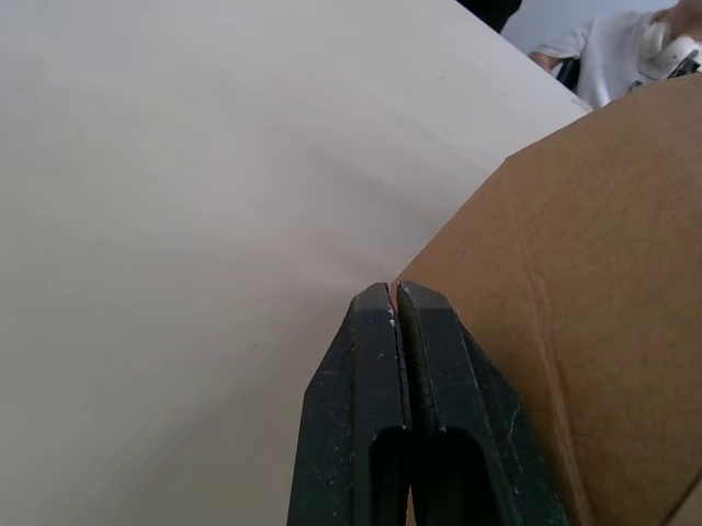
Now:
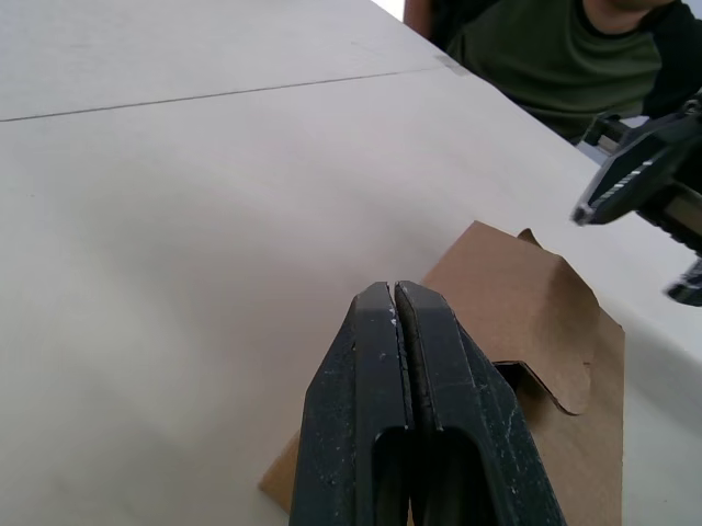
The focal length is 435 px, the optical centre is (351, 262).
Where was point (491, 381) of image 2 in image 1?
on the gripper
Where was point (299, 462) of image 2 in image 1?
on the gripper
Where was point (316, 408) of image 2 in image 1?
on the gripper
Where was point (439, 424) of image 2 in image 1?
on the gripper
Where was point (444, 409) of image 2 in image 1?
on the gripper
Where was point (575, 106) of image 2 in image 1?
out of view
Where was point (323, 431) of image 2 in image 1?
on the gripper
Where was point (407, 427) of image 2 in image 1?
on the gripper
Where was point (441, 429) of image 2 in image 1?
on the gripper
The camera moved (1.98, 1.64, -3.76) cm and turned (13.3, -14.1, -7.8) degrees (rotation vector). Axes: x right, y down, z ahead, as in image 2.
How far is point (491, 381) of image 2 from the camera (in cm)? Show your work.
In image 1: it moves with the camera, so can't triangulate
Depth by eye ≈ 6.5 cm
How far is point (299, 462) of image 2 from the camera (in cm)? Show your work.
In image 1: it moves with the camera, so can't triangulate
Depth by eye ≈ 5.7 cm
